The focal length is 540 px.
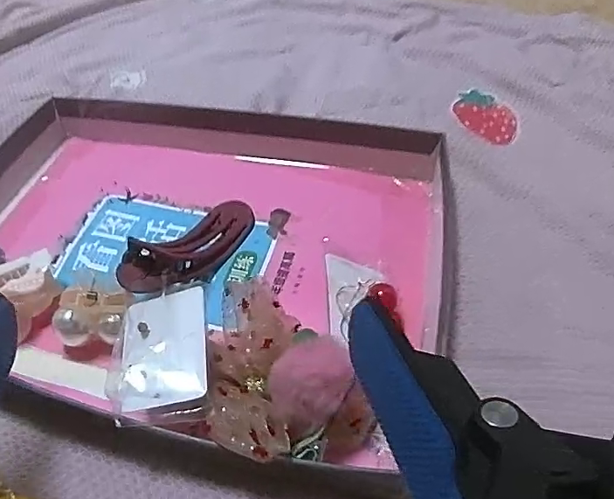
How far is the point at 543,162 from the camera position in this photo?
0.372 metres

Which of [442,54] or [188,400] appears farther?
[442,54]

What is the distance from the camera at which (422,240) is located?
0.329m

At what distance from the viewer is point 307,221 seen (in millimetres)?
340

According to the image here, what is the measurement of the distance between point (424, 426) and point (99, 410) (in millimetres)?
161

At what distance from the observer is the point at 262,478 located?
225mm

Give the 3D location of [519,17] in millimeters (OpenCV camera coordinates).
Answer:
(261, -251, 551)

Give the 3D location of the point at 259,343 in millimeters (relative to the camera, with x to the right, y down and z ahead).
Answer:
(-20, 41, 235)

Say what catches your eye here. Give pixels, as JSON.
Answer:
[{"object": "clear earring packet", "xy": [166, 349]}]

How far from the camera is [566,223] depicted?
12.99 inches

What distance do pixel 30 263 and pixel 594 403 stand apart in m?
0.318

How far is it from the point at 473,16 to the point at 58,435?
0.564m

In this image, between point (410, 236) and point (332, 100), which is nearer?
point (410, 236)

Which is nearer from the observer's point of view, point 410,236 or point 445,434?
point 445,434

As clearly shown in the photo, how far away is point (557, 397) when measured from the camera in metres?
0.251

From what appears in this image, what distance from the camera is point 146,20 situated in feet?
1.740

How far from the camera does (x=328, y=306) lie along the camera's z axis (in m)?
0.293

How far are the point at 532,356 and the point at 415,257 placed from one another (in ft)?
0.310
